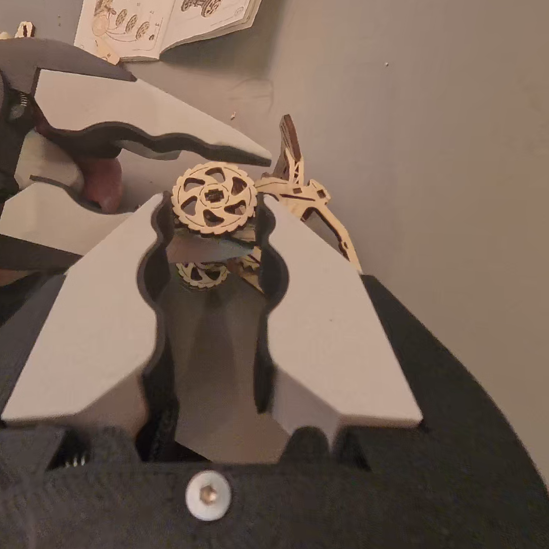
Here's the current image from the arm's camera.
Q: Can you tell if pixel (141, 371) is closer to the camera than pixel (231, 179)? Return JSON.
A: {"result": true}
Q: What is the direct line distance between pixel (468, 324) and pixel (231, 179)? In inches, please. Return JSON.
A: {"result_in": 5.3}
Q: Does pixel (284, 63) lie farther from the camera than pixel (486, 412)? Return JSON.
A: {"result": true}
Q: Tell me whether pixel (468, 324) is closer to the camera than pixel (65, 341). Return JSON.
A: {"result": false}
Q: Find the depth of pixel (1, 252). In inches, please. Return JSON.
A: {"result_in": 5.3}
Q: Find the distance between pixel (284, 63) and pixel (141, 371). In inches, please. Return JSON.
A: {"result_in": 9.3}
